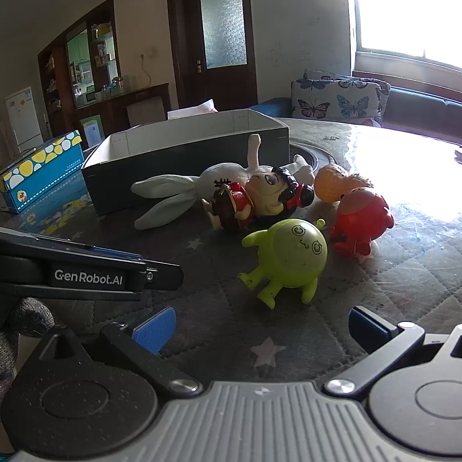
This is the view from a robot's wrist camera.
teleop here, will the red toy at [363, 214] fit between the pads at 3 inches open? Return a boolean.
true

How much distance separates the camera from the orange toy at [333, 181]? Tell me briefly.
About 10.9 inches from the camera.

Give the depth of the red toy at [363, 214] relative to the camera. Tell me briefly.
Estimated at 8.4 inches.

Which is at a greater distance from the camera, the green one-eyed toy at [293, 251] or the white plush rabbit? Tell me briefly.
The white plush rabbit.

